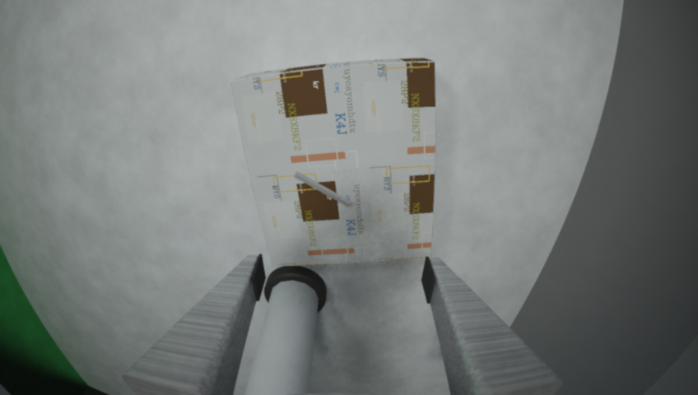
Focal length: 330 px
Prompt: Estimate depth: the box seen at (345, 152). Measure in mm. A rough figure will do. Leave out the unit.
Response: 310

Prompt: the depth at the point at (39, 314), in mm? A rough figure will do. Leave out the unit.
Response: 574

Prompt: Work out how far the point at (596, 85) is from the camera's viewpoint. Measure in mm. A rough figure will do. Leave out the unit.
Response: 312

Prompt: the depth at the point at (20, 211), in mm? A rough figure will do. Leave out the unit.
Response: 414

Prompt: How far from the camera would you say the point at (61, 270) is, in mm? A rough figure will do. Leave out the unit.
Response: 478

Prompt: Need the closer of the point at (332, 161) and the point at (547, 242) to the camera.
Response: point at (332, 161)

